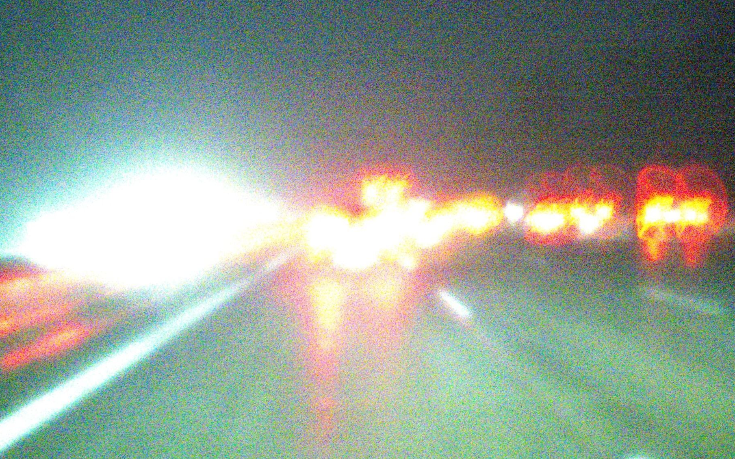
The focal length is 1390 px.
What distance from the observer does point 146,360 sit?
46.8ft

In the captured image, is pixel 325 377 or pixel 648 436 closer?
pixel 648 436

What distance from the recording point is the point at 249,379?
12.4m

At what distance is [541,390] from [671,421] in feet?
6.78

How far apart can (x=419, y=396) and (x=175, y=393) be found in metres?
2.03

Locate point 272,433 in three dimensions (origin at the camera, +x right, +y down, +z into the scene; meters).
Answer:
(-0.63, 1.35, 9.29)

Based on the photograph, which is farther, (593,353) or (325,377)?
(593,353)

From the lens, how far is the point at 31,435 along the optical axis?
945cm

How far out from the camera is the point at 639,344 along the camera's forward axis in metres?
15.6

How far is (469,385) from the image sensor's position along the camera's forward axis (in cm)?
1194

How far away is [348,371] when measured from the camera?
1295 centimetres

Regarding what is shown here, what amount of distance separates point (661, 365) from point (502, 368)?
167 centimetres

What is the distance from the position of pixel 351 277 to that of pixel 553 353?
1499 cm

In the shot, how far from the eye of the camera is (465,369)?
1324 centimetres

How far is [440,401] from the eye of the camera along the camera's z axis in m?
11.0

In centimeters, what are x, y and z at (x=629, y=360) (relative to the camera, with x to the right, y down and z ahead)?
(259, 129, 1380)

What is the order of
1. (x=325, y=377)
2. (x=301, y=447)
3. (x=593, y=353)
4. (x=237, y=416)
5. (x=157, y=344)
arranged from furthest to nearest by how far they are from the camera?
1. (x=157, y=344)
2. (x=593, y=353)
3. (x=325, y=377)
4. (x=237, y=416)
5. (x=301, y=447)

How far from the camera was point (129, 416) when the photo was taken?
1020cm

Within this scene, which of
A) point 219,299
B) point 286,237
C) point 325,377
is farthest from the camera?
point 286,237

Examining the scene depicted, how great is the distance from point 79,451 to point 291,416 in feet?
6.63

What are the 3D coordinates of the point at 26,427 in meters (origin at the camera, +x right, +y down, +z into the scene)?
(-2.36, 1.36, 9.62)

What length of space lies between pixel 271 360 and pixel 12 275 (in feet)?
12.8

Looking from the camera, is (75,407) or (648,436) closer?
(648,436)
